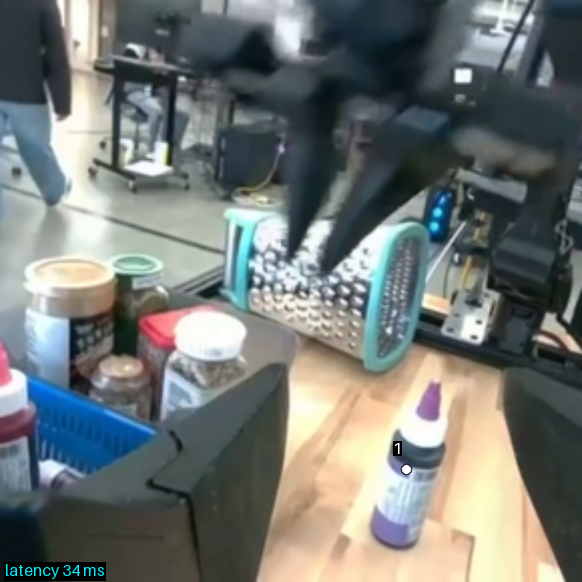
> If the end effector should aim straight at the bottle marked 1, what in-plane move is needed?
2.4 cm right / 15.8 cm down
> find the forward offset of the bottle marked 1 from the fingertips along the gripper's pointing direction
17.3 cm
